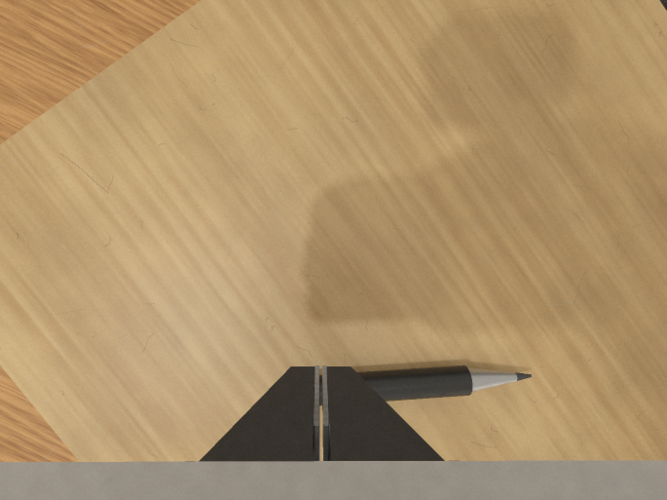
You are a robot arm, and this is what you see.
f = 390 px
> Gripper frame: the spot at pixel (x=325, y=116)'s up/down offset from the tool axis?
98 mm up
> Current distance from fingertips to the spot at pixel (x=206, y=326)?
130 mm
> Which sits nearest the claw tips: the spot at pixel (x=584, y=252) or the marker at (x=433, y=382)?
the marker at (x=433, y=382)
